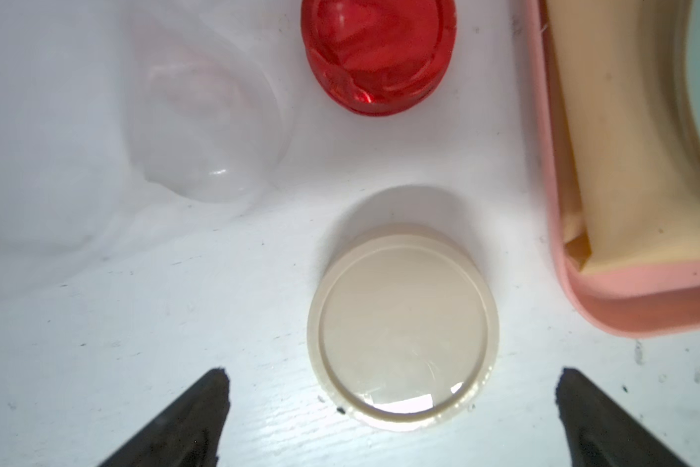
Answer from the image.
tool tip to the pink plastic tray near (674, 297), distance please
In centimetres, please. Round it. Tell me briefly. roughly 14 cm
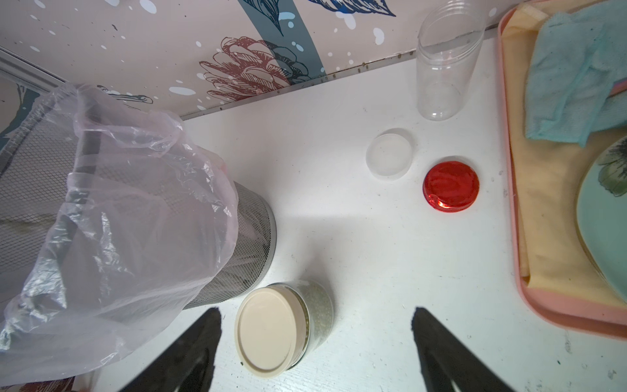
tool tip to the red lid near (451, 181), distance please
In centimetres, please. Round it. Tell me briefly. roughly 27 cm
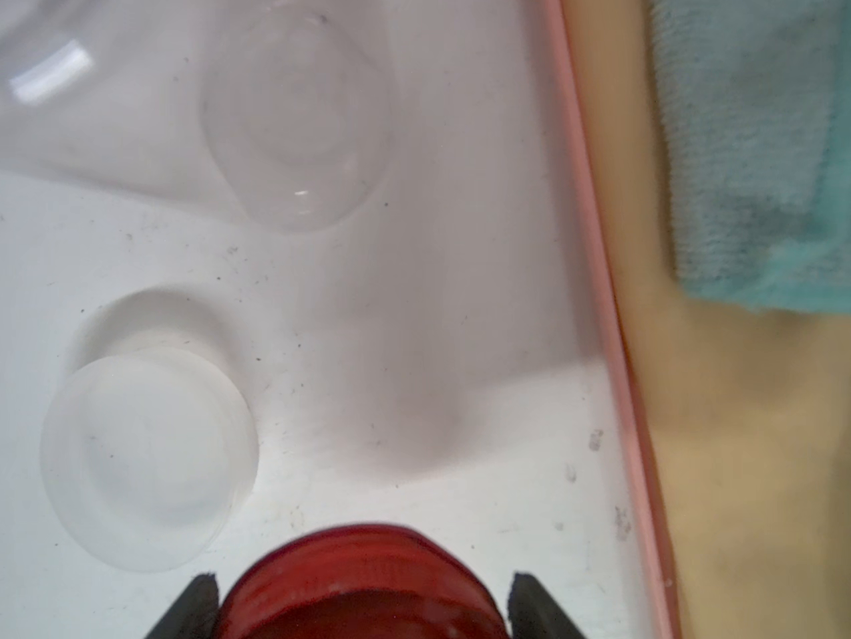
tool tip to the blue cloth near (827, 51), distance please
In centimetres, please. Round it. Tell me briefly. roughly 14 cm
